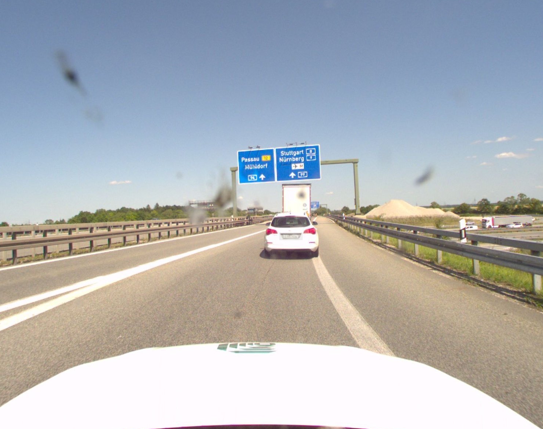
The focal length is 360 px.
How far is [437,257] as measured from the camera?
36.0 feet

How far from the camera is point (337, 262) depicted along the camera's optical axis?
426 inches

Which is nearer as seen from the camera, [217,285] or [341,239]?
[217,285]

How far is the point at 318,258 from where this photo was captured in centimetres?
1135

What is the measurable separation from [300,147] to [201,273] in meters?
35.6

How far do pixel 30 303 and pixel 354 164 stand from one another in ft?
130

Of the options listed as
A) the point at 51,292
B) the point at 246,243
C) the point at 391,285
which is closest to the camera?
the point at 51,292

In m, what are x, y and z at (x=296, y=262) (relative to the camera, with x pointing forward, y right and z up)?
(10.78, 0.72, -1.40)

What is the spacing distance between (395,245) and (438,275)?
7.26 meters

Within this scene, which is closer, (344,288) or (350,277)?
(344,288)

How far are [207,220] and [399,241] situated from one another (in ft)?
63.2

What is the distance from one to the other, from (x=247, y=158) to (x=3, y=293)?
125ft

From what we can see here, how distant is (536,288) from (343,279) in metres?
3.40

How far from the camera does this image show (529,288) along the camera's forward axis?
23.6 feet

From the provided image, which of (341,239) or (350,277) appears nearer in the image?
(350,277)

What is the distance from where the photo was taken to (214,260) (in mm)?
10921

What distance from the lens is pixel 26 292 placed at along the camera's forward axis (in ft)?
20.9

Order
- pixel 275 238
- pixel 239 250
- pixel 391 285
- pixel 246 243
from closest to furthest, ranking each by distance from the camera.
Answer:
pixel 391 285, pixel 275 238, pixel 239 250, pixel 246 243

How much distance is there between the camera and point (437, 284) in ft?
25.4

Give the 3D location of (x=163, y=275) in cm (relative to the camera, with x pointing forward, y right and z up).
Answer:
(839, -260, -143)

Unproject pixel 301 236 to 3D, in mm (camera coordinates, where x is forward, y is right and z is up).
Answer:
(10722, 852, -641)

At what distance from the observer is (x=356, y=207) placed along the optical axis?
4218 cm

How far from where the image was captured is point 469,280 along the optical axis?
324 inches
